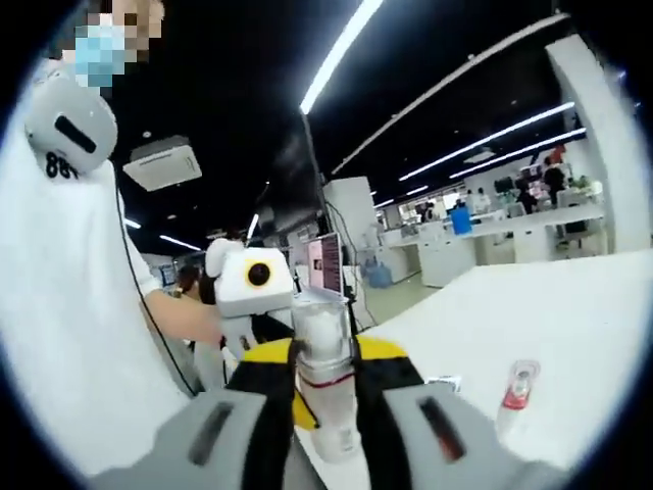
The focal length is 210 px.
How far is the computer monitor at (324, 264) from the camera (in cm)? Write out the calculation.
Actual size ≈ 21.6 cm
Edges: (323, 236), (326, 289)
Apparent size = √((326 − 323)² + (289 − 236)²) = 53 px
Distance = focal length × actual size ÷ apparent size = 210 × 21.6 ÷ 53 = 85.6 cm
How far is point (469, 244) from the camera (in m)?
2.40
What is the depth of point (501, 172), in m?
3.80
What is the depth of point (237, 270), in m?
0.18
